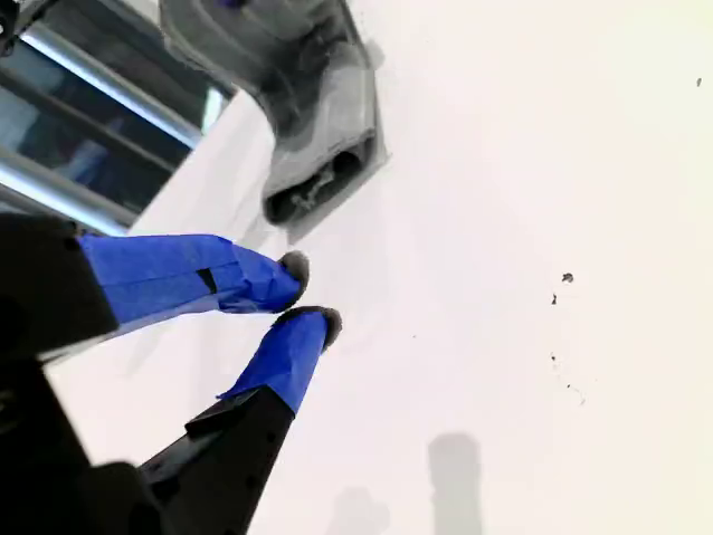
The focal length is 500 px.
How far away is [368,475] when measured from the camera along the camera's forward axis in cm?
20.6

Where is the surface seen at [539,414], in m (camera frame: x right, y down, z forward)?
(0.059, 0.048, 0.164)

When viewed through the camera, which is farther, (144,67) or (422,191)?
(144,67)

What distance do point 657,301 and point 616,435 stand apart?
0.139ft

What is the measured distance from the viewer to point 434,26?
0.36m

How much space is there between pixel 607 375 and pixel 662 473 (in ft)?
0.10

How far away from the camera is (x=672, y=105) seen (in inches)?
7.18

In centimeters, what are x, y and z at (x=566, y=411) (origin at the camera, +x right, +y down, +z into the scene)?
(6.6, 4.5, 15.8)

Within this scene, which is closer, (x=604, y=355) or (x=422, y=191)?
(x=604, y=355)

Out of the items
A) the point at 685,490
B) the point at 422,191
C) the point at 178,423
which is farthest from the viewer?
the point at 178,423

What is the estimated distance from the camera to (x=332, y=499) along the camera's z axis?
0.700ft

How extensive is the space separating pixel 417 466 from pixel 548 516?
5.4 cm

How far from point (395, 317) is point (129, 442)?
27.6cm

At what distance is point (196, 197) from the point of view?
642 millimetres

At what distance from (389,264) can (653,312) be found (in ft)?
0.44

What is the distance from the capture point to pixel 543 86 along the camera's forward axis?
241 millimetres

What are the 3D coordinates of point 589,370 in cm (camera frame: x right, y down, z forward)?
(7.3, 3.2, 15.9)

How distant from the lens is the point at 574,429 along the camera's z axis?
0.504ft

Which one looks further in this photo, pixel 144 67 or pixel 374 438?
pixel 144 67

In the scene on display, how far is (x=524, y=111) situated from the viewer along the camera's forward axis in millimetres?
242

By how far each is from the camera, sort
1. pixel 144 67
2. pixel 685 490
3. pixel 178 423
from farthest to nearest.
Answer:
pixel 144 67 > pixel 178 423 > pixel 685 490

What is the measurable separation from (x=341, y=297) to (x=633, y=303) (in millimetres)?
155

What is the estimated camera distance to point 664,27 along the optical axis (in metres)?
0.20
